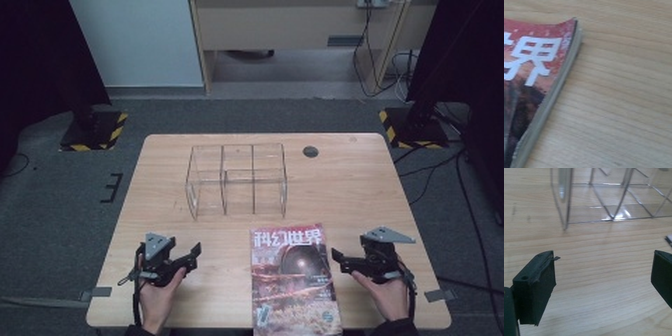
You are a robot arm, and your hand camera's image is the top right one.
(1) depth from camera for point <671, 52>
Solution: 19.4 cm
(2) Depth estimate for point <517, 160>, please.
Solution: 14.8 cm
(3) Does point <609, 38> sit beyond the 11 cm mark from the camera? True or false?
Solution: true
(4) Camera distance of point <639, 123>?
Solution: 16.7 cm
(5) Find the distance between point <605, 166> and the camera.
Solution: 15.4 cm
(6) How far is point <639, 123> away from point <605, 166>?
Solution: 3.4 cm
